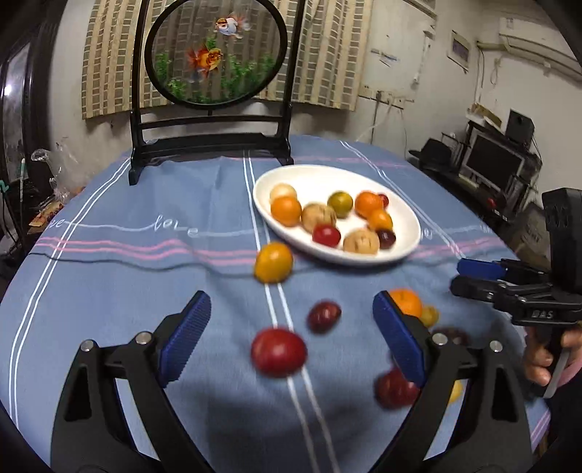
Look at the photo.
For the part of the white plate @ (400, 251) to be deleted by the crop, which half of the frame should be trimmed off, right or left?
right
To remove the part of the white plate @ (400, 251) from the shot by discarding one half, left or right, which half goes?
right
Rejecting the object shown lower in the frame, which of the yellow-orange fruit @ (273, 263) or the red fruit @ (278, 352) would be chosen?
the yellow-orange fruit
